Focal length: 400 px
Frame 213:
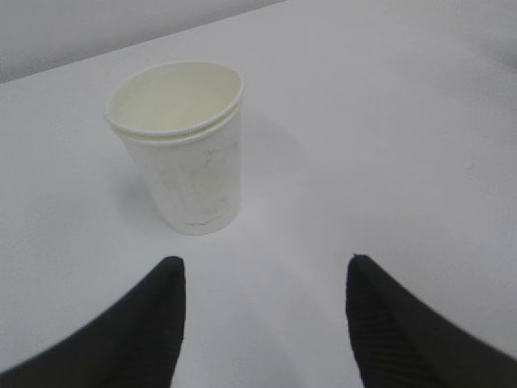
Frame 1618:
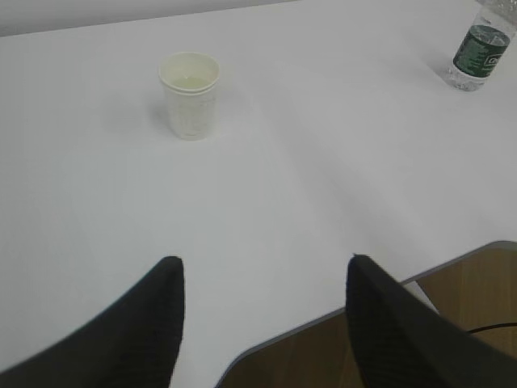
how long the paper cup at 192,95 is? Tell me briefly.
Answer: 10.5 cm end to end.
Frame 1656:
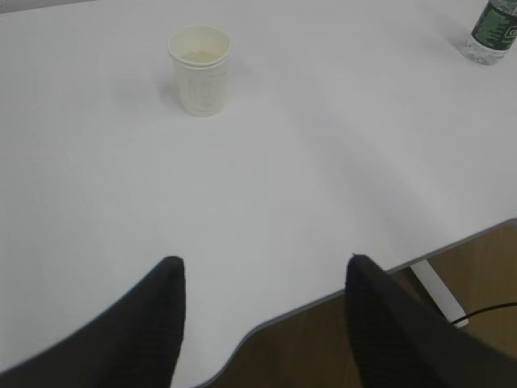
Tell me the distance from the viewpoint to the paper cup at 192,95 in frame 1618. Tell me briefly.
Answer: It's about 44.2 cm away.
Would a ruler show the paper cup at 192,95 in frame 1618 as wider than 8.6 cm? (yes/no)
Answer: no
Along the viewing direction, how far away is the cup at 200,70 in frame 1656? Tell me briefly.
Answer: It's about 43.3 cm away.
